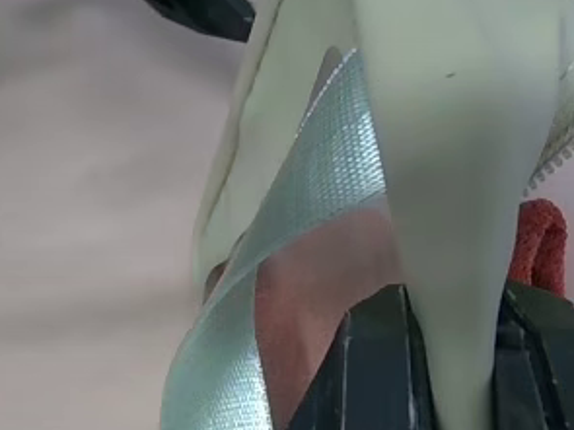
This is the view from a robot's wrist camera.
Q: From where this photo was taken, how far away is the point at (288, 172)? Roughly is fine.
A: ~0.11 m
Q: Compared with the point at (216, 366), is the point at (440, 121) closer to the camera? Answer yes or no.
A: yes
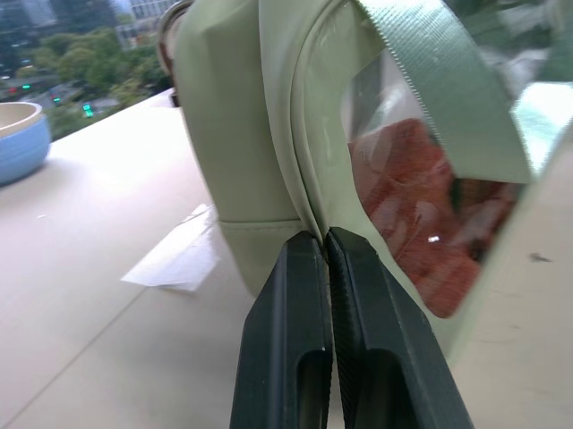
Q: From where this photo was taken, how far away is the point at (510, 408)? Roughly is fine.
A: ~0.13 m
Q: Compared with the point at (404, 291), is the point at (189, 41) closer to the camera? Answer yes or no.
A: no
